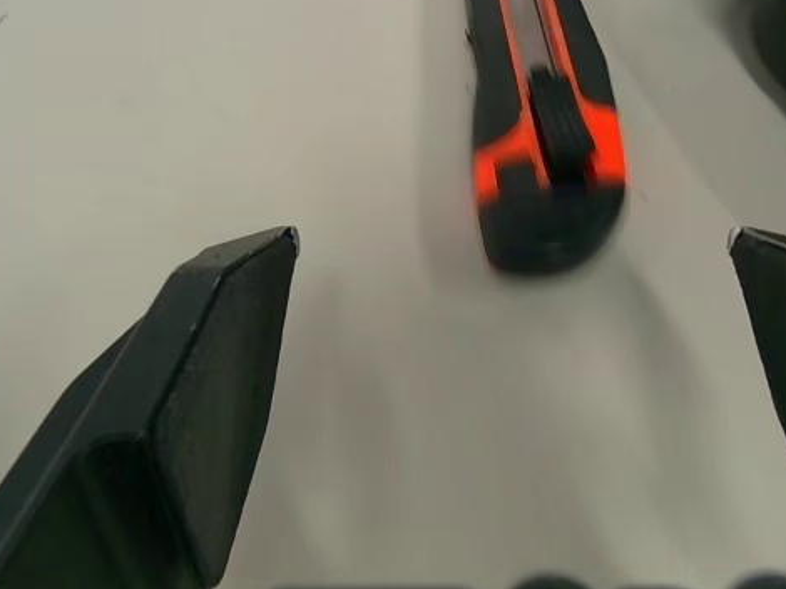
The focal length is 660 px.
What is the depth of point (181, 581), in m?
0.07
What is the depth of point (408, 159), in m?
0.17
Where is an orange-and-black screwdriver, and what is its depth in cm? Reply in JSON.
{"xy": [551, 166], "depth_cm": 15.7}
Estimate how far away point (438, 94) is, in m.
0.18
